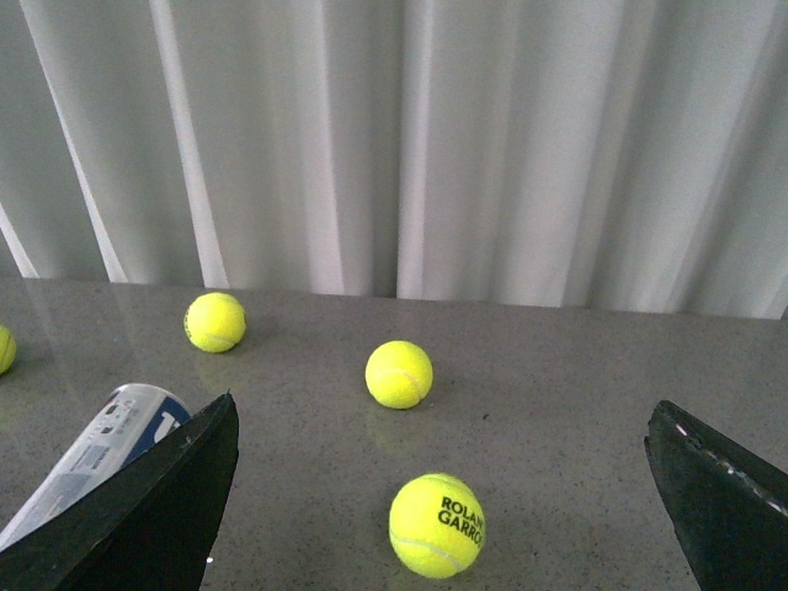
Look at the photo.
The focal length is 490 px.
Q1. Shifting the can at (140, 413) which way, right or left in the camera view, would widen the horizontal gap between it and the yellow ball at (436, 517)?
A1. Left

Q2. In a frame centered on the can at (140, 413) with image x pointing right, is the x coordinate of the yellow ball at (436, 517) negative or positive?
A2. Positive

